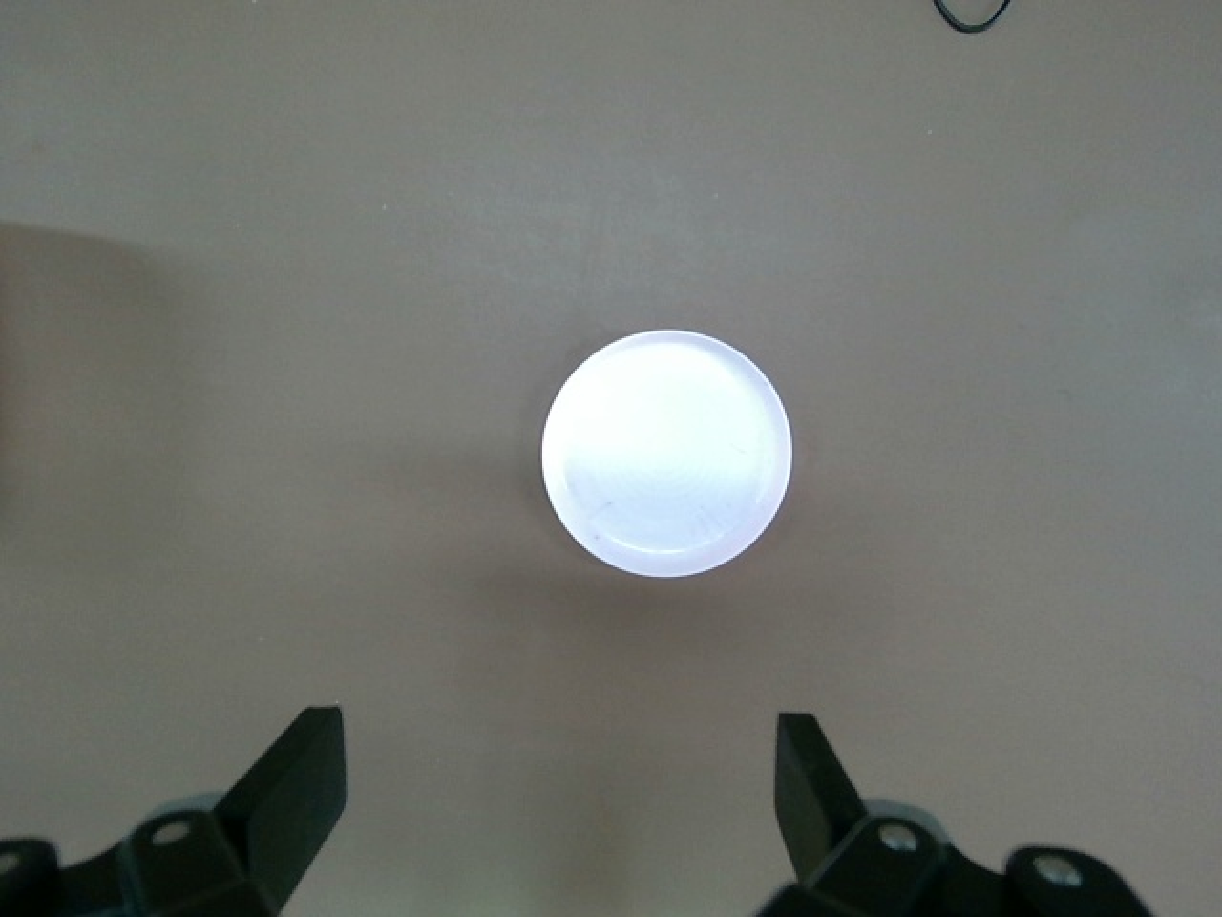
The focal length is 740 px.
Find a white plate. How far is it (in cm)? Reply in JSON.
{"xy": [669, 447], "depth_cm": 55.3}
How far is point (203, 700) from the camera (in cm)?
59.1
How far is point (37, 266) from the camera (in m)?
0.536
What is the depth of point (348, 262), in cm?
53.6
